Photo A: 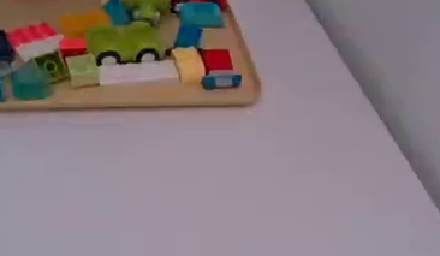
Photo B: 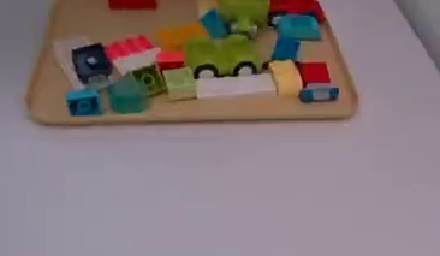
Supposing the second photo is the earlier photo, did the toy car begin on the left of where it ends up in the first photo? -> no
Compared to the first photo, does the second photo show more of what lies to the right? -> no
